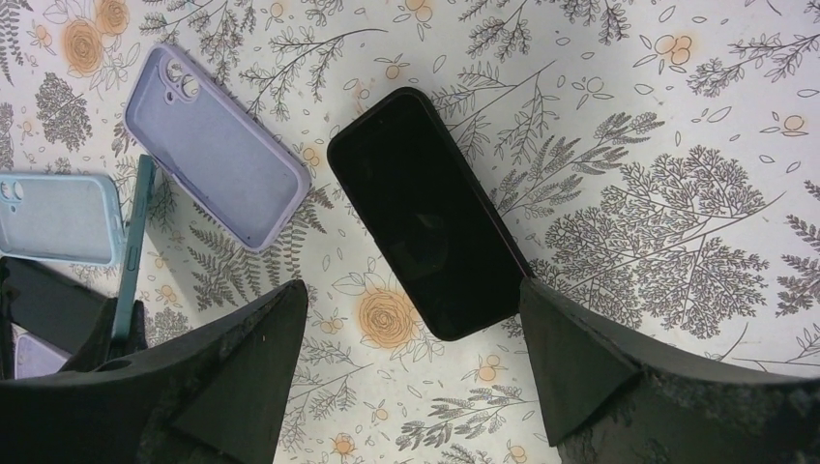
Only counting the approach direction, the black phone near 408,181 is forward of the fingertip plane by 108mm.
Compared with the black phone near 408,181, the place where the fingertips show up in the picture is lower.
